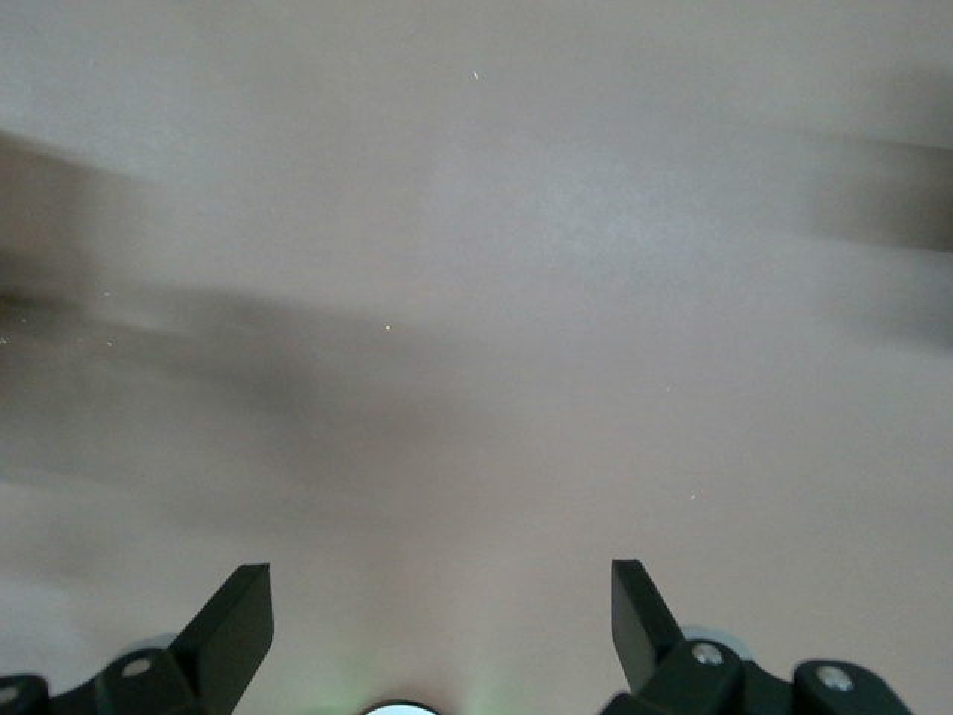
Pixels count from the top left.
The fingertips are 46.9 centimetres off the table.
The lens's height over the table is 61.9 centimetres.
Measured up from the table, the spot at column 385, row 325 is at 0.0 centimetres.
